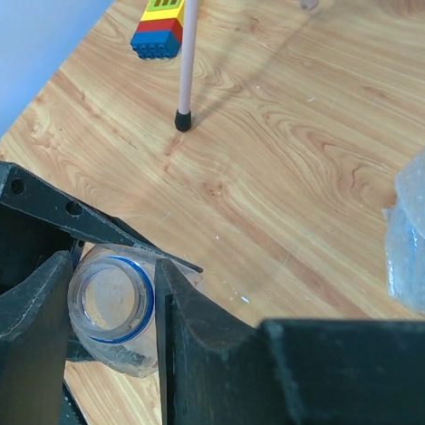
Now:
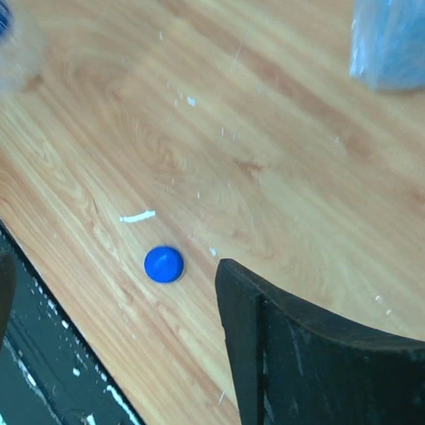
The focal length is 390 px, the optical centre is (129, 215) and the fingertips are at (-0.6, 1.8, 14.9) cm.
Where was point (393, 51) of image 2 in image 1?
[424, 291]
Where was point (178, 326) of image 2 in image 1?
out of view
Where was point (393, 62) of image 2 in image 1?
out of view
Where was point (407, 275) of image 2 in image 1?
out of view
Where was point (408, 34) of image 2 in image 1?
out of view
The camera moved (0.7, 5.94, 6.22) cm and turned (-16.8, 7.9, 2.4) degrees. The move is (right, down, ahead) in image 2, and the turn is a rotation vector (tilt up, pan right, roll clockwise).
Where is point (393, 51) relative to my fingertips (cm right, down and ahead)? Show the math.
Match in image 1: (424, 291)
Lens distortion: small
Without the rotation = (424, 291) rotated by (16.8, -7.9, -2.4) degrees = (345, 164)
Disparity in y = 164 - 51 = 113 px
Pixels from centre = 164 - 215 = -51 px
Depth = (focal length * move down - pixels from centre * move ahead) / disparity = (390 * 5.94 - (-51) * 6.22) / 113 = (2316.6 - (-317.22)) / 113 = 2633.82 / 113 = 23.3 cm
Right of the camera ~ 16.0 cm
Down from the camera ~ -10.0 cm
Offset = (right, down, depth) - fingertips = (16.0, -10.0, 23.3) - (-0.6, 1.8, 14.9) = (16.6, -11.8, 8.4) cm
Between the fingers? no
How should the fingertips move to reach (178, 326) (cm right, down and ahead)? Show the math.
Match in image 1: out of view, so can't triangulate
Depth ~ 31.0 cm
Right of the camera = (x - centre x) * depth / focal length = (178 - 129) * 31.0 / 390 = 3.9 cm
Down from the camera = (y - centre y) * depth / focal length = (326 - 215) * 31.0 / 390 = 8.8 cm
Offset = (right, down, depth) - fingertips = (3.9, 8.8, 31.0) - (-0.6, 1.8, 14.9) = (4.5, 7.0, 16.1) cm
Between the fingers? no
